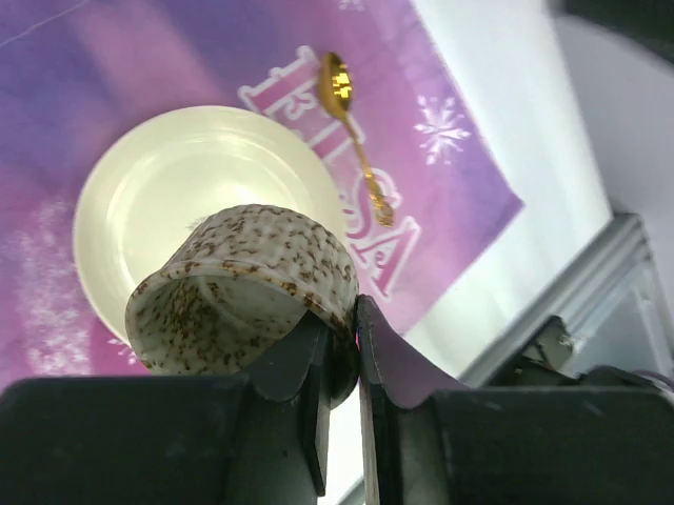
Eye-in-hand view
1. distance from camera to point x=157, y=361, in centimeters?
13.7 cm
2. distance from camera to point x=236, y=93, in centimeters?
32.0 cm
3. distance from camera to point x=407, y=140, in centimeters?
39.4 cm
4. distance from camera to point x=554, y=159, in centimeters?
50.1 cm
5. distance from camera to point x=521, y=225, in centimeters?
48.9 cm
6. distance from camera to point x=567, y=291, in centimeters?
54.3 cm
